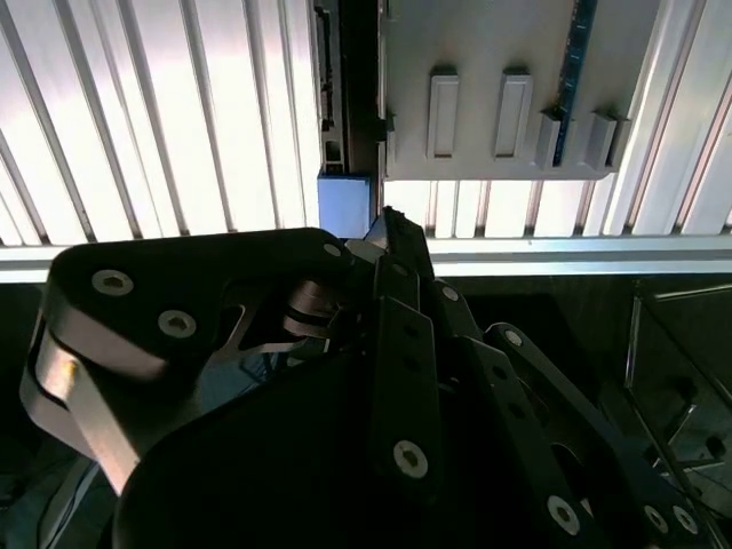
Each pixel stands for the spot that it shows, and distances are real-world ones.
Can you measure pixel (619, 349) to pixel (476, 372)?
About 162.6cm apart.
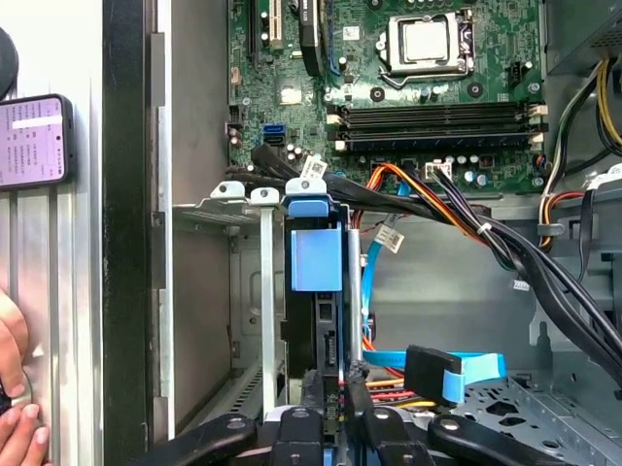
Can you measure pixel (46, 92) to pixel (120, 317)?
About 30.6cm apart.
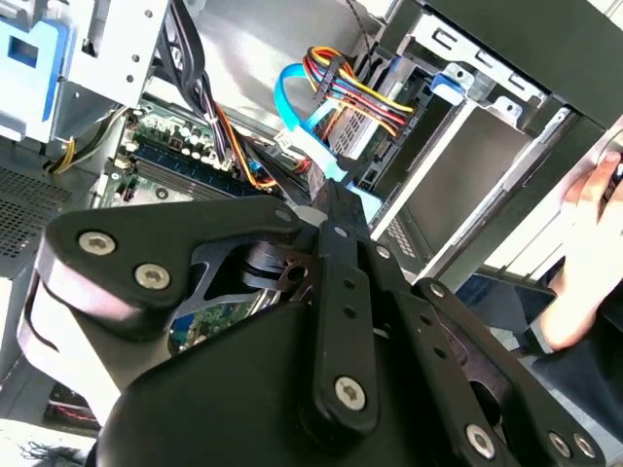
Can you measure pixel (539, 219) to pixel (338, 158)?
About 37.8cm apart.
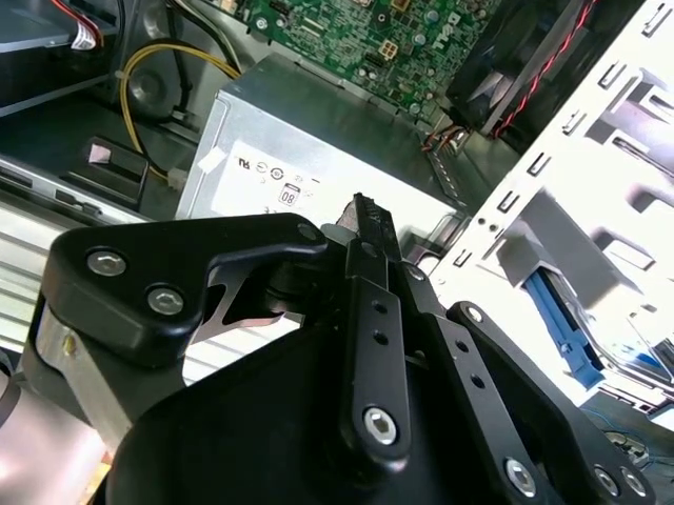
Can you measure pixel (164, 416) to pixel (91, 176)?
About 19.9cm apart.
